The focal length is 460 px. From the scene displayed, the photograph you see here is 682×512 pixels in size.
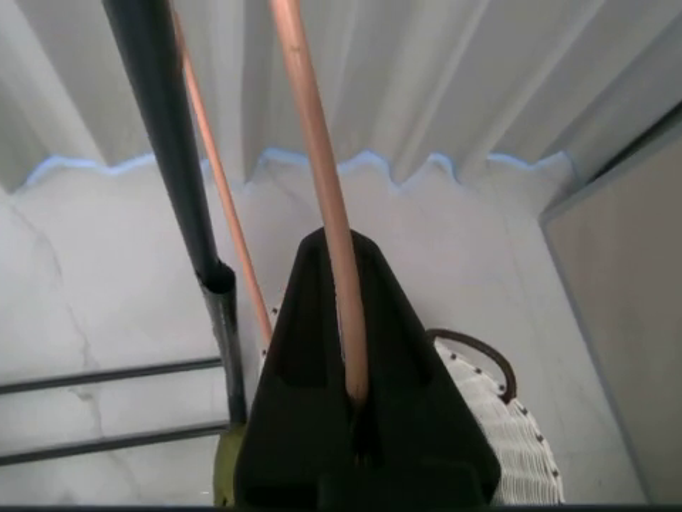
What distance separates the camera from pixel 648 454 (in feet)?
3.674

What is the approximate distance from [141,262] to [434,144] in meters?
0.812

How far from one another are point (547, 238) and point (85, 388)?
1262 mm

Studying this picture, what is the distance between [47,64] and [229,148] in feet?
1.367

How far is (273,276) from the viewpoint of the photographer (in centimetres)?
115.5

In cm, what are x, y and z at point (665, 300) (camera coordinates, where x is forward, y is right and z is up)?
(106.5, 70.2, -9.7)

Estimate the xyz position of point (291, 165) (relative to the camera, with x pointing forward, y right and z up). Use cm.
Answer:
(129.0, -14.2, 25.5)

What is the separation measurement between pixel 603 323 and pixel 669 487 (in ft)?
1.226

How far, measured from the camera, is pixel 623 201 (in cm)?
114.9

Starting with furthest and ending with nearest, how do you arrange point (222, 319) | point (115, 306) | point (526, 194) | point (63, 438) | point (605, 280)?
point (526, 194) → point (605, 280) → point (115, 306) → point (63, 438) → point (222, 319)

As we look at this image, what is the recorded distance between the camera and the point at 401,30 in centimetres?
91.6

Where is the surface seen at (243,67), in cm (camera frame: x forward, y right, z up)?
(86.0, -18.7, 35.9)

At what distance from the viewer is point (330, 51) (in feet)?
3.004

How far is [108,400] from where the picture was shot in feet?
3.179

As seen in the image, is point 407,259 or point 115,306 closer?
point 115,306

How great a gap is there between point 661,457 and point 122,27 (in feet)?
4.407

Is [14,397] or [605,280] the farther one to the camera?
[605,280]

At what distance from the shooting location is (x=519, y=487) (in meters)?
0.703

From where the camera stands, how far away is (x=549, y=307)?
127.1 cm

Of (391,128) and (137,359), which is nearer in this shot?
(137,359)

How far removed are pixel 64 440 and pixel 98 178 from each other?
2.140 feet

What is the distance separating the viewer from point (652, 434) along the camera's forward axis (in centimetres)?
111.1

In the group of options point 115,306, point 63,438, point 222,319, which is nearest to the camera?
point 222,319
